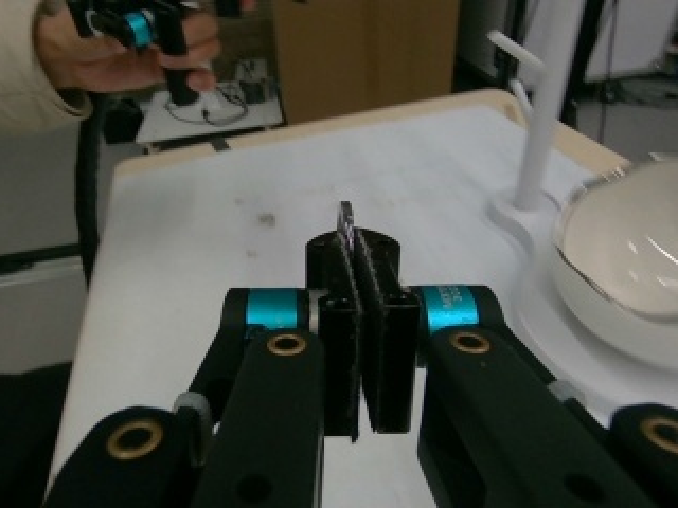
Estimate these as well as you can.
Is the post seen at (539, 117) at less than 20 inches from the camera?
Yes.
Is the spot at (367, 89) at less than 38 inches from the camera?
No.
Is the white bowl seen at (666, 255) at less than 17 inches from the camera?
Yes.
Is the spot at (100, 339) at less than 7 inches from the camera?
No.
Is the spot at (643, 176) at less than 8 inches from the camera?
No.
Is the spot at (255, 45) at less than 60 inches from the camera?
No.
